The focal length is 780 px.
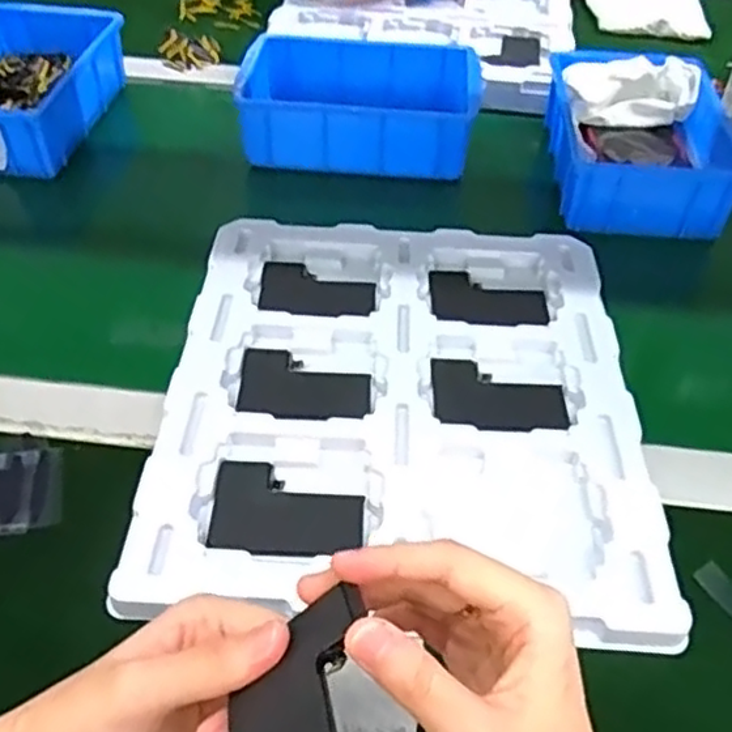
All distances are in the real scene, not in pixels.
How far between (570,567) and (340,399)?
6.42 inches

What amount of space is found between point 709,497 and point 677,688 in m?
0.114

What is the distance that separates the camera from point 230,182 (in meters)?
0.668

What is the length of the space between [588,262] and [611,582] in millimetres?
262

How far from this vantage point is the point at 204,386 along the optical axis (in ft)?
1.523

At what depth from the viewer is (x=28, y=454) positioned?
44.0 cm

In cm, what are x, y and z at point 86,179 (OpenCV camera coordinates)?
(-24.6, -16.4, 69.0)

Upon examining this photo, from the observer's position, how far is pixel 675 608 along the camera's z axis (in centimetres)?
37.4

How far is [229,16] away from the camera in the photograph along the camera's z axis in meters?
0.875

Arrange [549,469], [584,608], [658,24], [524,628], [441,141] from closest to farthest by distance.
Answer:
[524,628], [584,608], [549,469], [441,141], [658,24]

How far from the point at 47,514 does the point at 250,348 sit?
15.3 cm

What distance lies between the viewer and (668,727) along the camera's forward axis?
34.6 cm

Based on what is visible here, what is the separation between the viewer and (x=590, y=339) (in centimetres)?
50.0

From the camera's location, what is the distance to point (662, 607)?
0.374 m

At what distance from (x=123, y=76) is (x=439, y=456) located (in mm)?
534

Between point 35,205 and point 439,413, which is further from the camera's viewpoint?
point 35,205

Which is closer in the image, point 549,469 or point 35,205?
point 549,469

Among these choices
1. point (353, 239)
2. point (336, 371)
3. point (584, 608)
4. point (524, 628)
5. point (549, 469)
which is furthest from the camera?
point (353, 239)

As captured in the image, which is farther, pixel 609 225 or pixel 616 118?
pixel 616 118

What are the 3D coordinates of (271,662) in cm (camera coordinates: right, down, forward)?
(-3.1, 9.6, 25.5)

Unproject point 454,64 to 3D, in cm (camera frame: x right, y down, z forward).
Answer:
(7.9, -26.9, 70.1)

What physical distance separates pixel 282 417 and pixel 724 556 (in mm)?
248

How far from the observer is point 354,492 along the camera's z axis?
42.5 centimetres
